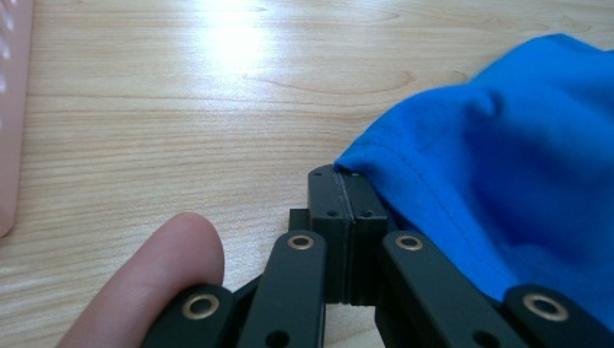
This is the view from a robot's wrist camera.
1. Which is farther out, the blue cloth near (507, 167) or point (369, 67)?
point (369, 67)
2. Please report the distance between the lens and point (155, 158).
115 millimetres
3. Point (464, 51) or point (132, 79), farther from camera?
point (464, 51)
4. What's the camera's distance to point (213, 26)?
164 millimetres
